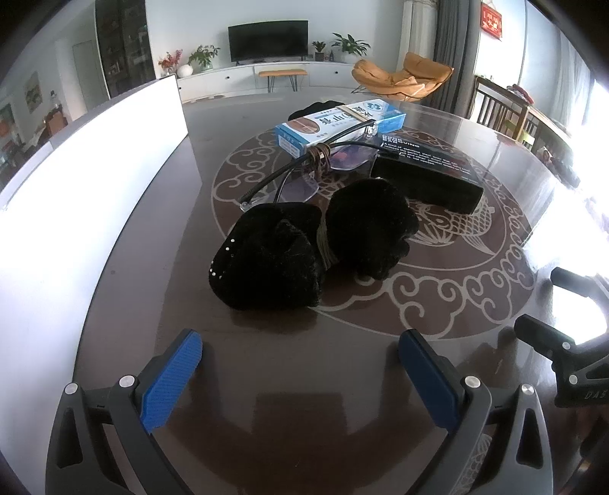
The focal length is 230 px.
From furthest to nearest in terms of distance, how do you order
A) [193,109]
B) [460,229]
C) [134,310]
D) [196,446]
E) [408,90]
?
[408,90] > [193,109] > [460,229] > [134,310] > [196,446]

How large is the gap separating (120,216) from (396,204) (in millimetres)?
211

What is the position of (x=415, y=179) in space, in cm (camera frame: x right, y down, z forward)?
(9.6, -7.0, 16.8)

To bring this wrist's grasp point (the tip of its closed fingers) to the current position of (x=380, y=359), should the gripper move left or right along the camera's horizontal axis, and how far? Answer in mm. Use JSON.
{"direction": "right", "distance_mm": 43}

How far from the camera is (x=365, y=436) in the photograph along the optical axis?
0.287 feet

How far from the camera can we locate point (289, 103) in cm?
33.7

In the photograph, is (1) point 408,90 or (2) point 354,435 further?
(1) point 408,90

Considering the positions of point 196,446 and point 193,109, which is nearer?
point 196,446

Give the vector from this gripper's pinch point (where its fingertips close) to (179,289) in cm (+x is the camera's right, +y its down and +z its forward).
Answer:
(-7.5, -1.9, 0.5)

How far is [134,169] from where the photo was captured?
0.172 metres

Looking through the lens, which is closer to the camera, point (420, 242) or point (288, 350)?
point (288, 350)

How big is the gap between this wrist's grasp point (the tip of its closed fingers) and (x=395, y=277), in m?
0.067

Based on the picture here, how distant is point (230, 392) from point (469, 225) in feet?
0.721

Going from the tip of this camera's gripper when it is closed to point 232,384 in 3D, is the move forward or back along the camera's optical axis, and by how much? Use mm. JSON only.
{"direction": "back", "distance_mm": 26}

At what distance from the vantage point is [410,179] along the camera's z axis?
17.1 centimetres

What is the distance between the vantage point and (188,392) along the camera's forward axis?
10.0 cm

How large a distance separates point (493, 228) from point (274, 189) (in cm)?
20.6

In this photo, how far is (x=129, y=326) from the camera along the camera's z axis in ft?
0.394

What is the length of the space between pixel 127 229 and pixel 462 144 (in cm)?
45.3

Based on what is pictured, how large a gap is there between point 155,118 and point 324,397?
29.6cm

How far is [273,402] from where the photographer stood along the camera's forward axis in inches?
3.91

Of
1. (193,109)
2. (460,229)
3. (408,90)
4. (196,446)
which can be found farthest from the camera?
(408,90)

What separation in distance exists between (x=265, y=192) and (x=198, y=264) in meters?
0.078

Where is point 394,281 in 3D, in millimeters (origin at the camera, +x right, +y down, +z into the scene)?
(59, 11, 137)

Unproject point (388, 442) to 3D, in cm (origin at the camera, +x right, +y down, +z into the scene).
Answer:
(4.4, 8.7, 8.4)

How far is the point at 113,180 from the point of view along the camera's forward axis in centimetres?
14.3

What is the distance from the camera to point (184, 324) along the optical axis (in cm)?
12.2
